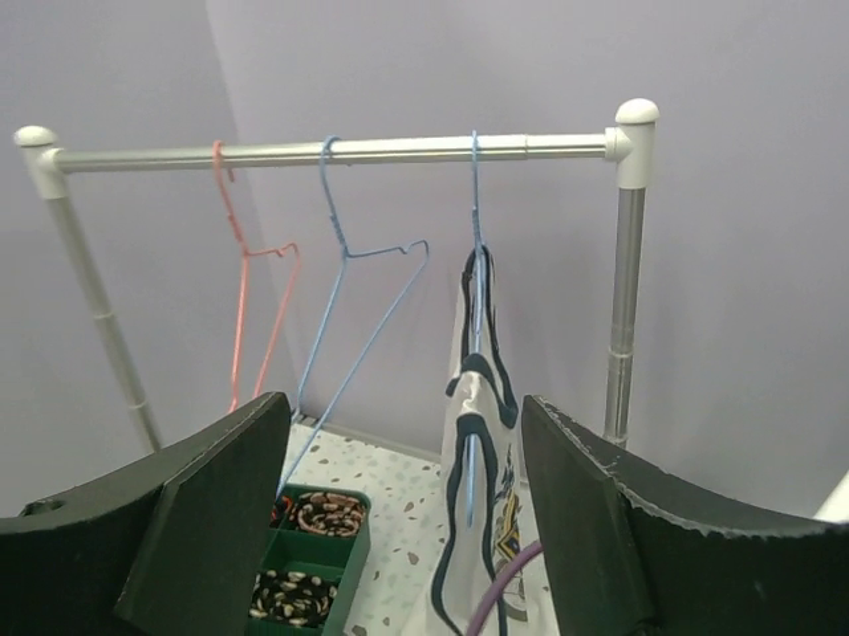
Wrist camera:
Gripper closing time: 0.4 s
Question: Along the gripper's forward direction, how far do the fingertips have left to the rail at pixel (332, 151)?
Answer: approx. 316 millimetres

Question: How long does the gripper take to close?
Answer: The gripper takes 0.4 s to close.

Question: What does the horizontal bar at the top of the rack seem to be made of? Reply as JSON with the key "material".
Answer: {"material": "metal"}

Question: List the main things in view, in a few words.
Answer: Clothes rack, hangers, white and navy garment, green divided box, gripper fingers

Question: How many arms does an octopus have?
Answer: An octopus has eight arms.

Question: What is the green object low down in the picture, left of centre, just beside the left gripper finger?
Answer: It is a green tray or box with compartments holding dark patterned items.

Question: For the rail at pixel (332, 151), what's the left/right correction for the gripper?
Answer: 74 millimetres left

